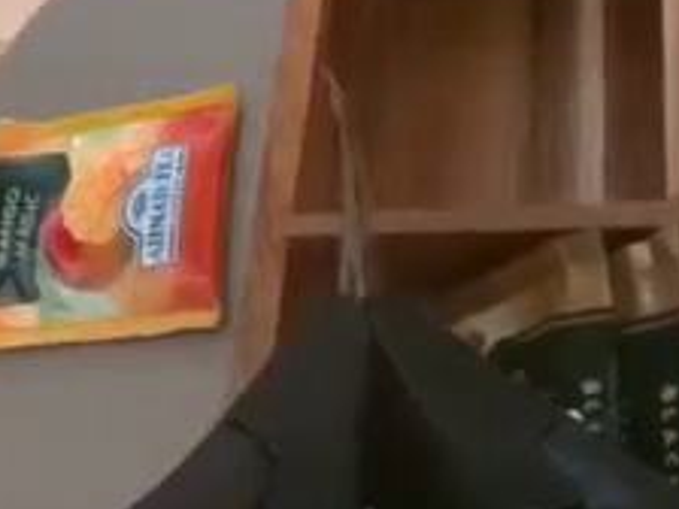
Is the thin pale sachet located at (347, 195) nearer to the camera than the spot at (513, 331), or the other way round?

The spot at (513, 331).

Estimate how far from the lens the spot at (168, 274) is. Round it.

23 cm.

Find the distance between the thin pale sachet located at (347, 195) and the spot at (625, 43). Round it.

7 cm.

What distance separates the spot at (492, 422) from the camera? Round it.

8 cm.

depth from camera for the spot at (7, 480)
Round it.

24 cm.

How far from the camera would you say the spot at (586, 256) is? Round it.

15 cm.

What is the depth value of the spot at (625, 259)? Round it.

15 cm.

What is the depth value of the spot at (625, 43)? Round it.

21 cm.

